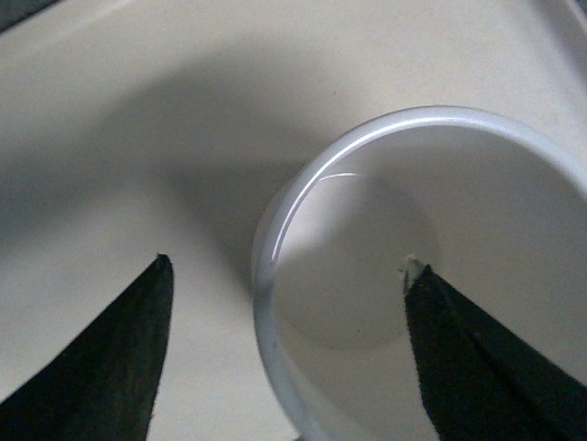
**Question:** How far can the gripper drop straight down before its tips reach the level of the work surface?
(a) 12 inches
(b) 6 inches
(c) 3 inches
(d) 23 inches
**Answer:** c

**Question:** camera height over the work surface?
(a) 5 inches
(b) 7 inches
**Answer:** b

